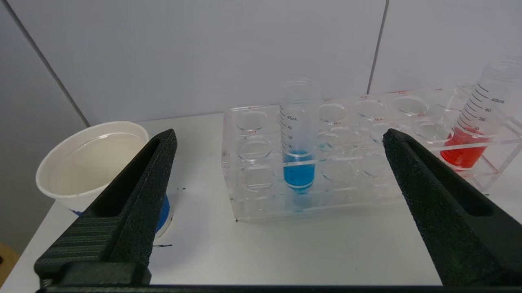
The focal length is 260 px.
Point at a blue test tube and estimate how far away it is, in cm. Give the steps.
Pixel: (299, 138)
Opposite edges: (280, 135), (316, 137)
Span in pixels = sqrt((316 - 280)**2 + (137 - 135)**2) = 36 px
True span ~ 2.8 cm
Distance from the camera = focal length * true span / span in pixels = 260 * 2.8 / 36 = 20.2 cm
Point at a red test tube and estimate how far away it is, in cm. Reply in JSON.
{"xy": [472, 125], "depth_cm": 21.0}
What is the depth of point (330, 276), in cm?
21.7
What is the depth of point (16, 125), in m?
0.395
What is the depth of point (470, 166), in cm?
23.0
